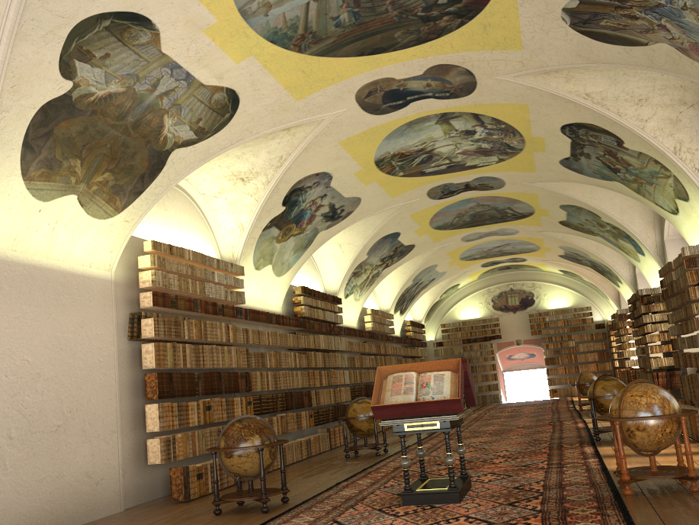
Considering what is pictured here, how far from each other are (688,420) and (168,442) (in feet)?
33.7

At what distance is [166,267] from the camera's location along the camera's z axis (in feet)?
42.6

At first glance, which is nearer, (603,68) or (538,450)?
(603,68)

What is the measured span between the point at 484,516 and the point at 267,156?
937 cm

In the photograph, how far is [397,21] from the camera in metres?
11.1

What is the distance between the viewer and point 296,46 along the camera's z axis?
11295 millimetres

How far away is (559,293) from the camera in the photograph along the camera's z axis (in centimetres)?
3872

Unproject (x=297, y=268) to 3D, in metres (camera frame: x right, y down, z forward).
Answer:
(-1.53, 0.19, 19.99)

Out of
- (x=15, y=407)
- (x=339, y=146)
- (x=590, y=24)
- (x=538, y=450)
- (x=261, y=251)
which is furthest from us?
(x=261, y=251)

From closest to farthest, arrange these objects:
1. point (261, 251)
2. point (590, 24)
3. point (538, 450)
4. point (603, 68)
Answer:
1. point (590, 24)
2. point (603, 68)
3. point (538, 450)
4. point (261, 251)

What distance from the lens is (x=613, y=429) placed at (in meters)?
9.04

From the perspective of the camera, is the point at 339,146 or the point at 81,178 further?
the point at 339,146

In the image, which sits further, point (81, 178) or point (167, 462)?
point (167, 462)

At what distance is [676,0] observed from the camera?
885 centimetres

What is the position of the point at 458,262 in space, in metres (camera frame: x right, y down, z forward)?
(5.39, 0.02, 33.44)

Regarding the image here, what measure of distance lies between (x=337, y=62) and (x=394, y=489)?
24.3 feet

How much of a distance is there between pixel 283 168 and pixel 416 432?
7813mm

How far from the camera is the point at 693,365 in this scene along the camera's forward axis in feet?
46.9

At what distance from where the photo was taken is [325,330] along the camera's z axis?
21517 mm

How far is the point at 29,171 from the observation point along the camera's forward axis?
32.4ft

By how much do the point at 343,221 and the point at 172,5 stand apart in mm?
11295

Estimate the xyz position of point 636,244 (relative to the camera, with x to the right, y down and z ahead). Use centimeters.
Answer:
(933, -58, 2198)

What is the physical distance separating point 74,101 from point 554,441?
40.2 feet
